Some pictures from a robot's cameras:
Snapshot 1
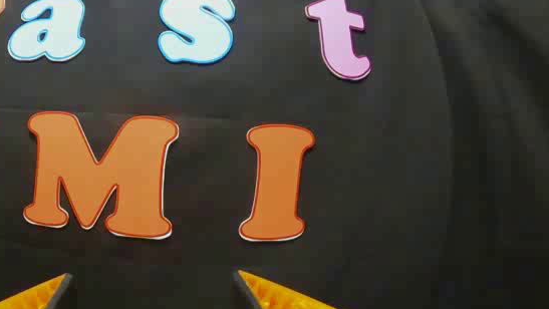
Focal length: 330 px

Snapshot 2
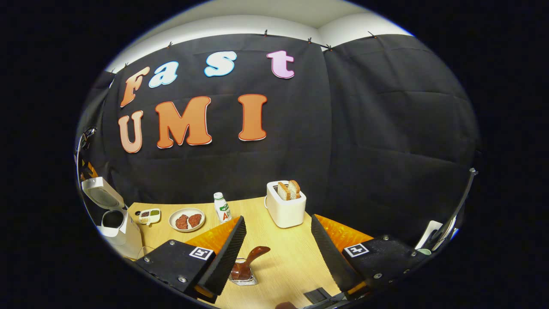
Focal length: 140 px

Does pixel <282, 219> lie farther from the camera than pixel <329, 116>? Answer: no
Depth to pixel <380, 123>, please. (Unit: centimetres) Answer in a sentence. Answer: The camera is separated from pixel <380, 123> by 54.9 centimeters.
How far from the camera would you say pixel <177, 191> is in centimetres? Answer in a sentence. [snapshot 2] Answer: The distance from the camera to pixel <177, 191> is 70.1 centimeters.
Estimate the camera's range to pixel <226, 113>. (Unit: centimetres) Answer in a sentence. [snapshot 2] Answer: The range from the camera to pixel <226, 113> is 69.5 centimeters.
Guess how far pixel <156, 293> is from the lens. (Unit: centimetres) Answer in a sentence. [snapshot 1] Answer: The camera is separated from pixel <156, 293> by 66.5 centimeters.
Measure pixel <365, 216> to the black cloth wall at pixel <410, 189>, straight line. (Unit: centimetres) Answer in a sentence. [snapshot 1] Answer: Measured in 3D, the distance from pixel <365, 216> to the black cloth wall at pixel <410, 189> is 17.4 centimeters.
